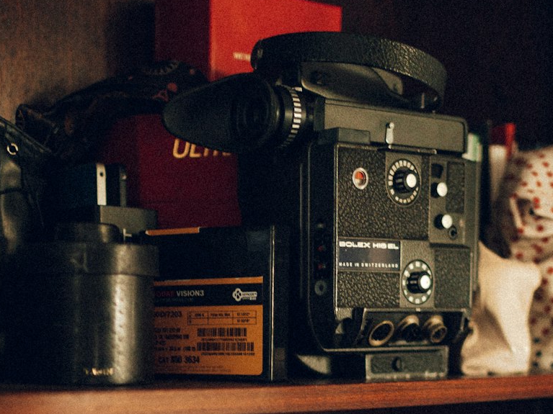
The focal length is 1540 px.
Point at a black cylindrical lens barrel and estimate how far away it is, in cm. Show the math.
Pixel: (81, 310)
Endpoints: (43, 384), (118, 231)
Size in the image = √((118 - 43)² + (384 - 231)²) = 170 px
Physical size ≈ 11.3 cm
Distance from the camera = focal length × physical size / size in the image = 1540 × 11.3 / 170 = 102.4 cm
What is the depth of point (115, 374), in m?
1.021
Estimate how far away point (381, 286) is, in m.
1.136
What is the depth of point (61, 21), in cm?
123.9
